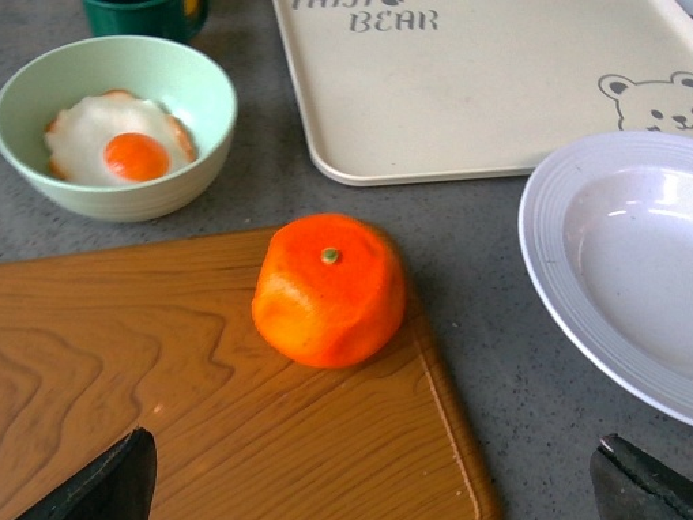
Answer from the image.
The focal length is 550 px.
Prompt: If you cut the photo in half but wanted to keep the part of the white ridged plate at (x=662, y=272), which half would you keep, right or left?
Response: Right.

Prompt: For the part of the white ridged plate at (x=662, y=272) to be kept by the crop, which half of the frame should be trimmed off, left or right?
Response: Left.

